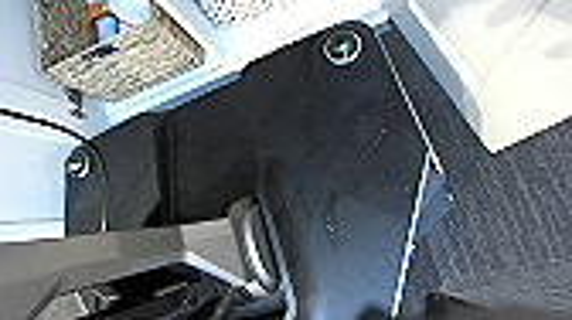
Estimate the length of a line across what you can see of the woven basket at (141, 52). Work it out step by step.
Actual size ~ 36.7 cm
Opposite edges: (41, 48), (201, 55)
Size in the image = sqrt((201 - 41)**2 + (55 - 48)**2) = 160 px
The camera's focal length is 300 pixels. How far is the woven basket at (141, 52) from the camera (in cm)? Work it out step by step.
Distance from the camera = focal length * actual size / size in the image = 300 * 36.7 / 160 = 68.8 cm
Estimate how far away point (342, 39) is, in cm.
45.6
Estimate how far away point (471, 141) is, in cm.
62.7
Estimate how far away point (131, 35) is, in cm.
60.3
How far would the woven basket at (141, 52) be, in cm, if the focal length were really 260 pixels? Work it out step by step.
Distance from the camera = focal length * actual size / size in the image = 260 * 36.7 / 160 = 59.6 cm
